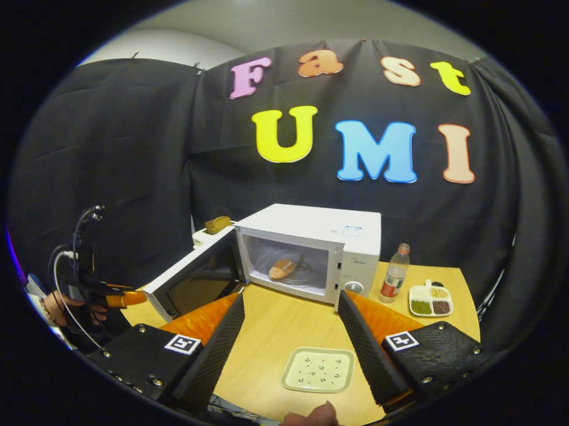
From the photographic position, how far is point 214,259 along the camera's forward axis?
17.32 inches

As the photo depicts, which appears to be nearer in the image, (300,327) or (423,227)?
(300,327)

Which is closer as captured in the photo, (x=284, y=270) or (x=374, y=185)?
(x=284, y=270)

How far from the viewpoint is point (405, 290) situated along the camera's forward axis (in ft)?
1.537

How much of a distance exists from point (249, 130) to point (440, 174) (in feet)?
2.976

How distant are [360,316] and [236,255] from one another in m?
0.486

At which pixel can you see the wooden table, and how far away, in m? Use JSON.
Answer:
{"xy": [278, 322], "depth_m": 0.420}

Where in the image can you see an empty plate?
(318, 370)

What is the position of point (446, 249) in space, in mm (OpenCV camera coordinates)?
(684, 170, 566)

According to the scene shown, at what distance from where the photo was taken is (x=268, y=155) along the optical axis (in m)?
0.854

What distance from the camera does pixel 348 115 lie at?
66.6 cm

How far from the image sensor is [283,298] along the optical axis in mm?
515

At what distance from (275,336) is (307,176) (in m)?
0.690

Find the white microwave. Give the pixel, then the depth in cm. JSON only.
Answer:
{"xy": [322, 233], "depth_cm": 44.6}

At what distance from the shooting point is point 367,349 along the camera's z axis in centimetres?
6.8

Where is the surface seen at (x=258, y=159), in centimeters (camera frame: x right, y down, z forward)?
(-12.8, -29.5, 87.9)

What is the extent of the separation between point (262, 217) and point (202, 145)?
2.299ft

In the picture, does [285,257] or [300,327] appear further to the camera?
[285,257]

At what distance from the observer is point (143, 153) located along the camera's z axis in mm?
820

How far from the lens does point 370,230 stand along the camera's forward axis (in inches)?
17.46

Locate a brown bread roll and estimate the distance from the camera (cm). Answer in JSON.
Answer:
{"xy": [281, 268], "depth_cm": 57.7}

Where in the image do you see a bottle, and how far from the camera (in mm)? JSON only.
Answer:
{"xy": [393, 280], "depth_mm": 415}
